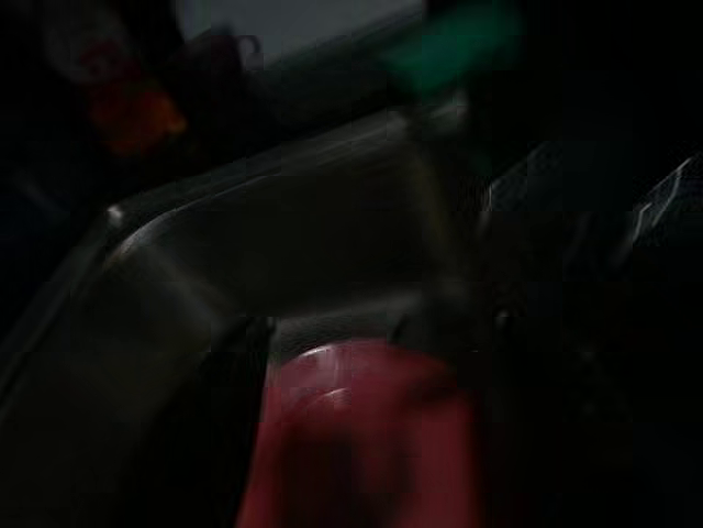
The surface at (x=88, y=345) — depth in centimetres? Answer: 35.8
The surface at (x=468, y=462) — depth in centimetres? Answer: 29.5
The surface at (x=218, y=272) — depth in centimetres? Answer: 45.5
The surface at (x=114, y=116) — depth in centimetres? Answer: 44.7
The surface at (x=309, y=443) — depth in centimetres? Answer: 35.0
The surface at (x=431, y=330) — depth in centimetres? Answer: 44.3
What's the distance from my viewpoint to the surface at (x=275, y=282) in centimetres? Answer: 47.3
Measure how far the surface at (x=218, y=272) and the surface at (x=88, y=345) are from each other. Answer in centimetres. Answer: 13.6
